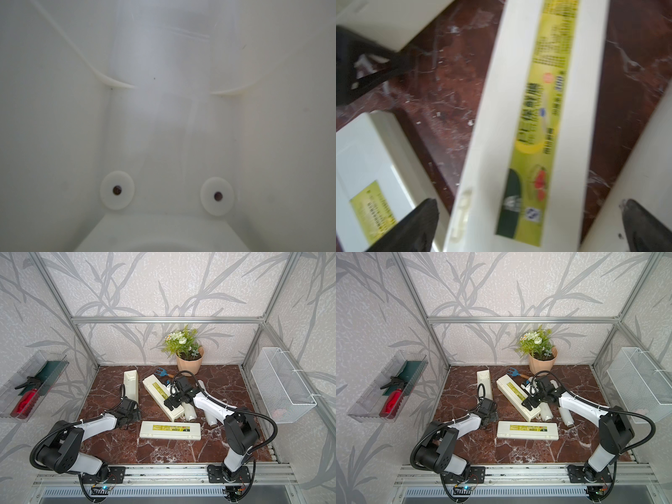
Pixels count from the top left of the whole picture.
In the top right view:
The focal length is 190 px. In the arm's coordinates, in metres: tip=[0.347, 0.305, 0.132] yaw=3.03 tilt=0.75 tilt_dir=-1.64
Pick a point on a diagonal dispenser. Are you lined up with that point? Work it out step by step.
Diagonal dispenser: pixel (544, 93)
Where the gripper would land if it went straight down: (530, 195)
Error right in the picture ~ 0.010 m
Error up in the picture ~ 0.065 m
Picture right, in the arm's axes = (cos(yaw), sin(yaw)) = (cos(3.03), sin(3.03)) = (-0.994, 0.111)
Picture up, in the arm's axes = (-sin(yaw), cos(yaw)) = (-0.111, -0.994)
Move = error right * picture right + error up * picture up = 0.010 * (-0.994, 0.111) + 0.065 * (-0.111, -0.994) = (-0.017, -0.064) m
Goal = tip + move = (0.347, 0.305) + (-0.017, -0.064) = (0.330, 0.241) m
Distance to move = sqrt((-0.017)**2 + (-0.064)**2) = 0.066 m
Lined up (within 0.02 m)? 0.066 >= 0.02, so no
